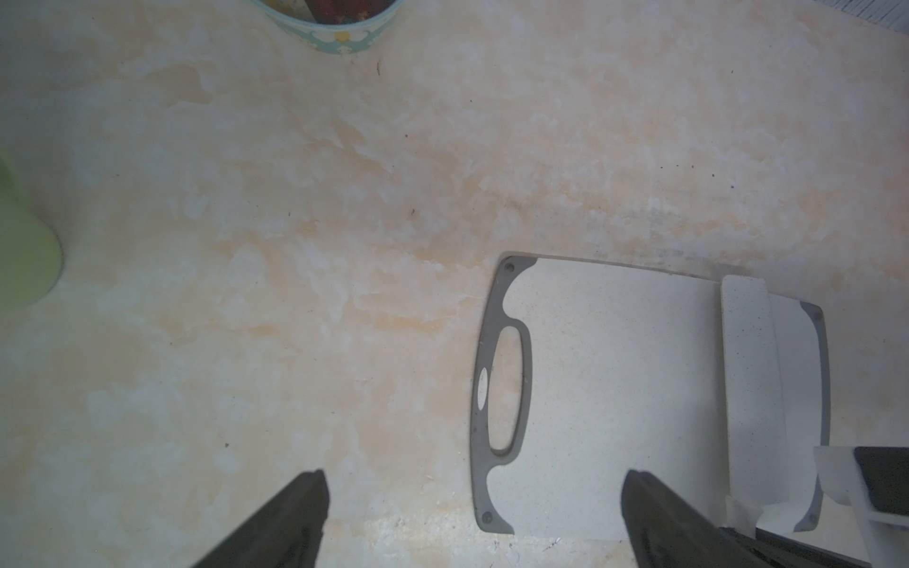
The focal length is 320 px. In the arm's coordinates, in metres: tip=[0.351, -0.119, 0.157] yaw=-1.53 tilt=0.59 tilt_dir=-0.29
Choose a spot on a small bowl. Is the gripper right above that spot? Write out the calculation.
Small bowl: pixel (345, 38)
Going straight down, the gripper lands at: (421, 386)
Offset right in the image: about -0.051 m
Offset up in the image: about 0.206 m
Image right, in the arm's axes = (cos(yaw), sin(yaw)) = (cos(-1.53), sin(-1.53)) = (0.041, -0.999)
Image up, in the arm's axes = (-sin(yaw), cos(yaw)) = (0.999, 0.041)
Move = offset right * image right + offset up * image up = -0.051 * (0.041, -0.999) + 0.206 * (0.999, 0.041) = (0.204, 0.059) m
New position = tip + move = (0.351, -0.119) + (0.204, 0.059) = (0.555, -0.060) m
Distance to move = sqrt(0.204^2 + 0.059^2) = 0.212 m
Lined up (within 0.02 m)? 0.212 >= 0.02, so no
